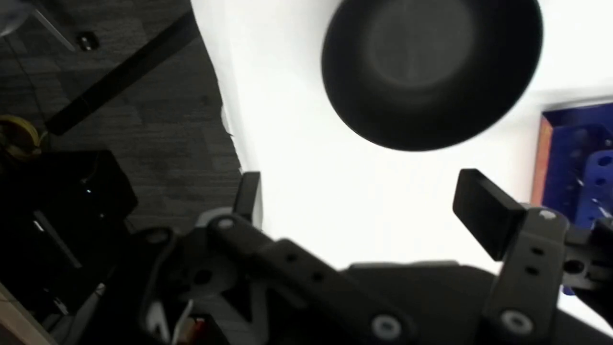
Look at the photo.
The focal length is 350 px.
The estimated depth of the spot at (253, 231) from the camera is 0.105 metres.
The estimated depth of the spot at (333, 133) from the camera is 0.402 metres.
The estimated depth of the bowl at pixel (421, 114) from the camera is 0.347 metres.
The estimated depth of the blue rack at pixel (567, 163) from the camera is 0.332 metres.
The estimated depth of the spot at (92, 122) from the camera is 1.548 metres.
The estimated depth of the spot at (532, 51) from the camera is 0.271 metres.
